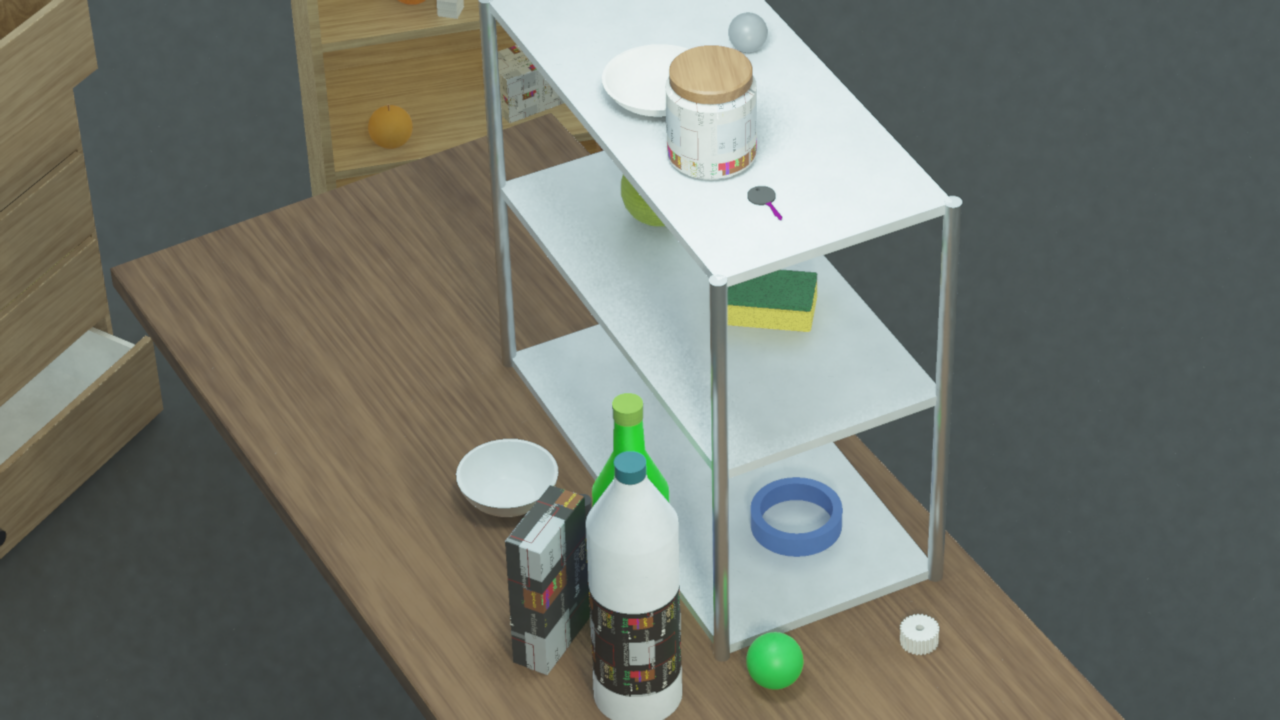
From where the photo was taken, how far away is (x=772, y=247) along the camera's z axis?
3077 mm

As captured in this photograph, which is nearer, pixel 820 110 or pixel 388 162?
pixel 820 110

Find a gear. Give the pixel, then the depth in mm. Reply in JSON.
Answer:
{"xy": [919, 634], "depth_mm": 3349}

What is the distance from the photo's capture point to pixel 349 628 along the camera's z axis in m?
4.30

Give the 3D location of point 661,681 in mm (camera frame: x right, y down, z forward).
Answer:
(21, 315, 3260)

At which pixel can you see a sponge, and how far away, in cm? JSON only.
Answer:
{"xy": [774, 301], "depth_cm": 334.0}

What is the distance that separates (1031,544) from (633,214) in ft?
3.72

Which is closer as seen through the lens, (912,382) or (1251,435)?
(912,382)

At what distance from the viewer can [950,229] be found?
3.13m

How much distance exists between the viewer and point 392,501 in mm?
3545

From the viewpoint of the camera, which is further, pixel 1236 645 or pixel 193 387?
pixel 1236 645

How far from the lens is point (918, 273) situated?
15.841ft

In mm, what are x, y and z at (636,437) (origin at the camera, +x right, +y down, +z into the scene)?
(-3, 75, 3212)

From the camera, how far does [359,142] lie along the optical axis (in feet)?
15.47

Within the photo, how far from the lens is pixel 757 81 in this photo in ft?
10.75

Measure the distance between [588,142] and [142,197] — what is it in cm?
67.6

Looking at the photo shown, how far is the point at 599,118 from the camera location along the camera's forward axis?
323.6 cm

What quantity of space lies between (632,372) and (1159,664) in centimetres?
93.6

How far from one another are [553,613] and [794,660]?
24.4cm
